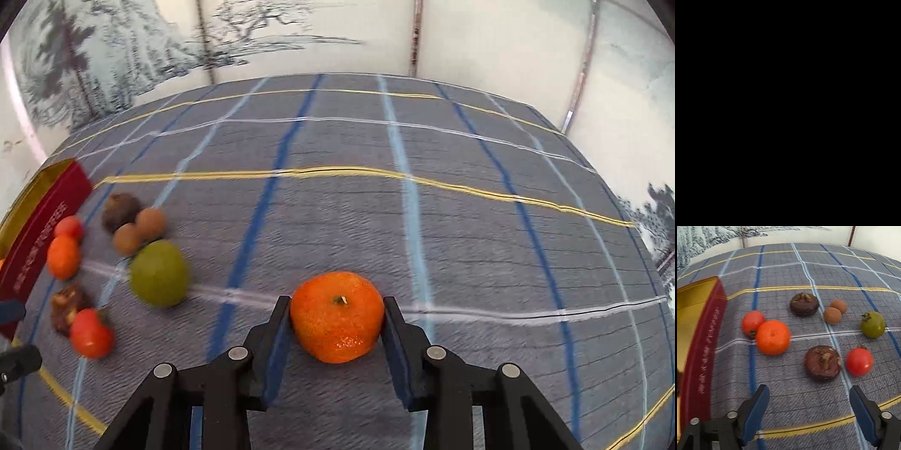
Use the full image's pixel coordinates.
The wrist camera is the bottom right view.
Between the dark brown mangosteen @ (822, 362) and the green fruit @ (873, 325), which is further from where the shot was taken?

green fruit

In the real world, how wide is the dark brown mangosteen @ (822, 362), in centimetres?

3.8

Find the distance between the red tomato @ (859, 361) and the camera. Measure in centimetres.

13.9

